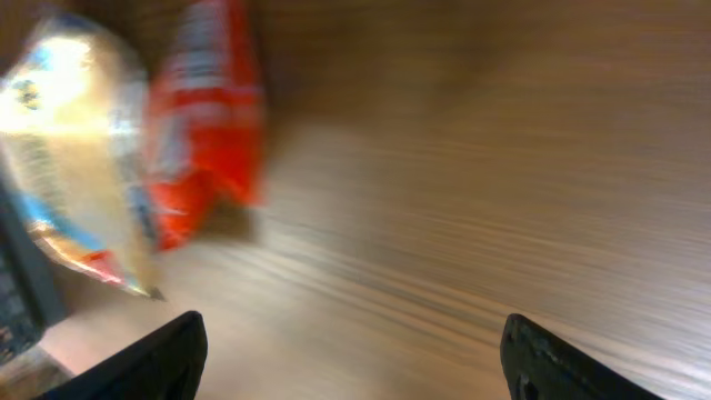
Compute the x-y correction (gripper frame, no approach) needed to point the gripper at the snack bag at column 72, row 92. Answer in a sentence.
Slide 17.4 centimeters to the left and 3.9 centimeters up.

Report the distance the snack bag at column 72, row 92 lies ahead of the fingertips along the gripper's heading. Tell me briefly.
Around 15.5 centimeters forward.

